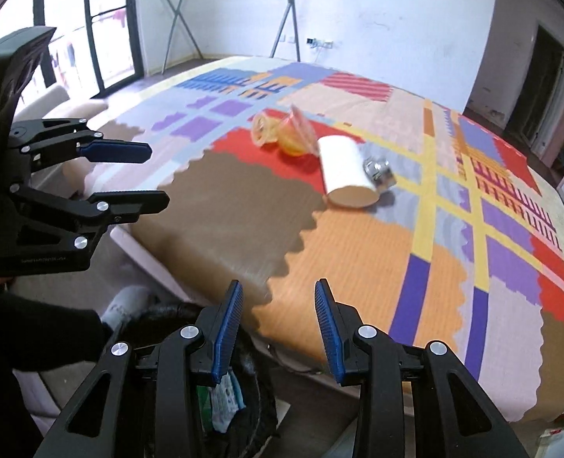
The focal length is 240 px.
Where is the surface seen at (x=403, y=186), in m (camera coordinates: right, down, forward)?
(0.155, -0.054, 0.276)

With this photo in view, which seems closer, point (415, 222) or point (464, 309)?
point (464, 309)

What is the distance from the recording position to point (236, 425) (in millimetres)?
246

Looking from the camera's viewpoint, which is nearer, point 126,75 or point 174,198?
point 174,198

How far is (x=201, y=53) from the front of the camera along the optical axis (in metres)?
2.410

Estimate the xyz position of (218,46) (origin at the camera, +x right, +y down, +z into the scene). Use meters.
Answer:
(-0.791, -2.266, 2.249)

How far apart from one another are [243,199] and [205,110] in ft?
0.831

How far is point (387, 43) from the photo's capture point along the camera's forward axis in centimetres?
153.5

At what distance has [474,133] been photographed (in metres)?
0.452

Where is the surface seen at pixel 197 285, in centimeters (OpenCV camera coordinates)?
(-7.8, 5.2, 20.6)

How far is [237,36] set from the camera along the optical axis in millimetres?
2070

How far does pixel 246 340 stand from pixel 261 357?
0.028 metres

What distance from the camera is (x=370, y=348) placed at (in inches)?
2.62

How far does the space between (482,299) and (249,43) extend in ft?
9.734

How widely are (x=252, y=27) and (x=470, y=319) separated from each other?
2.944 metres

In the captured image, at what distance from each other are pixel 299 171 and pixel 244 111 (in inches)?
7.44

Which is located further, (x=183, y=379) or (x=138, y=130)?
(x=138, y=130)

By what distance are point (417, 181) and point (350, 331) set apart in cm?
28.3

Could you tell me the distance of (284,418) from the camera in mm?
435

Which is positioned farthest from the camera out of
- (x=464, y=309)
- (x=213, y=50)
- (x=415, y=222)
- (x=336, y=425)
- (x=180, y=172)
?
(x=213, y=50)

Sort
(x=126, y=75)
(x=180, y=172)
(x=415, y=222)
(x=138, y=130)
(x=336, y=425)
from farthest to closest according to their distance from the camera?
(x=126, y=75)
(x=336, y=425)
(x=138, y=130)
(x=180, y=172)
(x=415, y=222)

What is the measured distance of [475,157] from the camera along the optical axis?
36.8 centimetres

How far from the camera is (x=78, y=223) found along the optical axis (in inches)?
3.63
